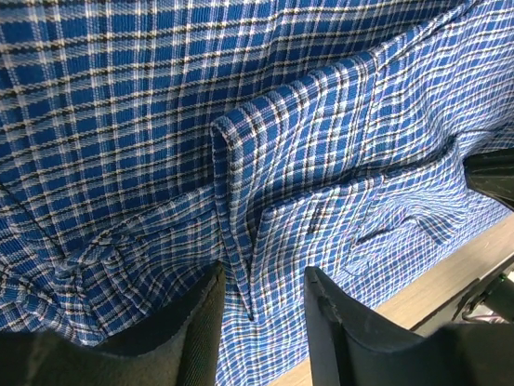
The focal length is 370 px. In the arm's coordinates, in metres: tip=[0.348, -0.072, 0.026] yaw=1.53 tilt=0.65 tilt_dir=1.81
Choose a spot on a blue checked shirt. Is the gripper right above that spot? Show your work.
Blue checked shirt: at (161, 139)
Where the gripper would land: (266, 269)
Error right in the picture: about -0.029 m
Error up in the picture: about 0.062 m
Picture right, in the arm's axes = (cos(yaw), sin(yaw)) = (cos(1.53), sin(1.53)) = (0.041, 0.999)
Picture up, in the arm's axes = (-sin(yaw), cos(yaw)) = (-0.999, 0.041)
Move = error right * picture right + error up * picture up = -0.029 * (0.041, 0.999) + 0.062 * (-0.999, 0.041) = (-0.063, -0.026) m
Target = tip + move = (0.348, -0.072) + (-0.063, -0.026) = (0.285, -0.098) m
Distance to move = sqrt((-0.063)^2 + (-0.026)^2) = 0.068 m
Lined up (within 0.02 m)? 0.068 >= 0.02, so no
